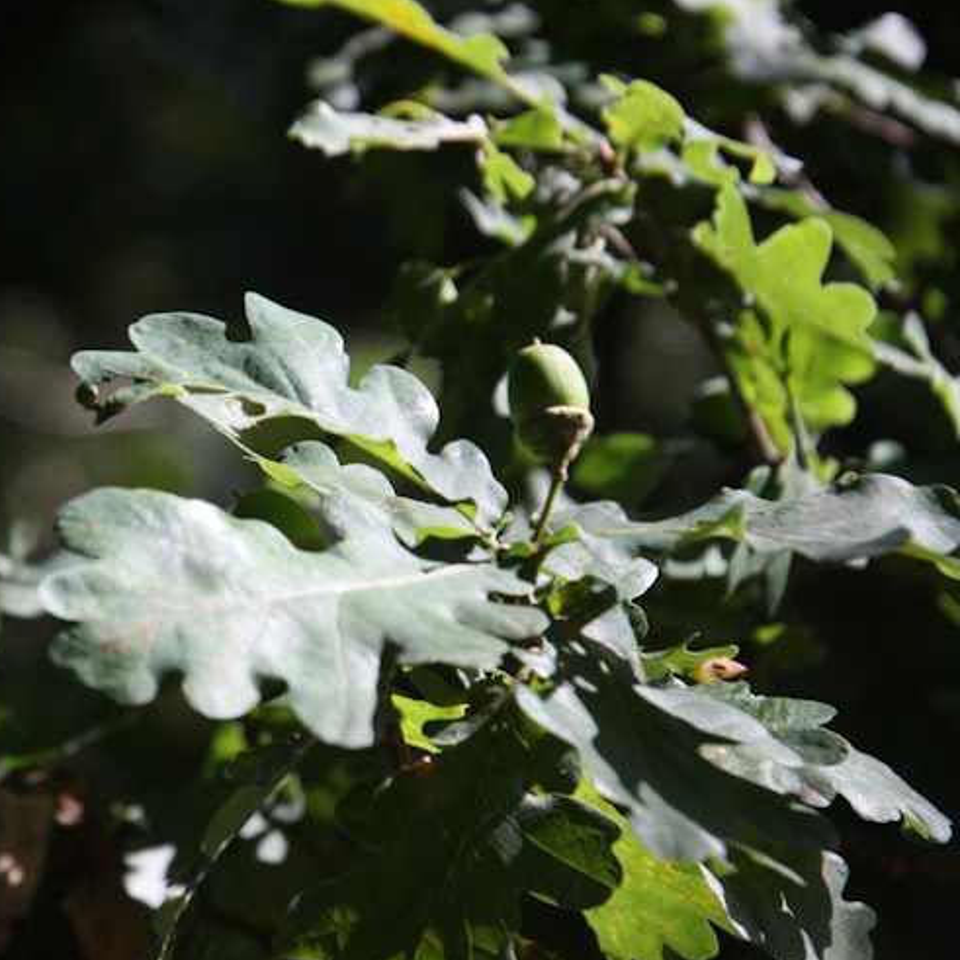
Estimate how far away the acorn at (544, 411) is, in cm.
132.2
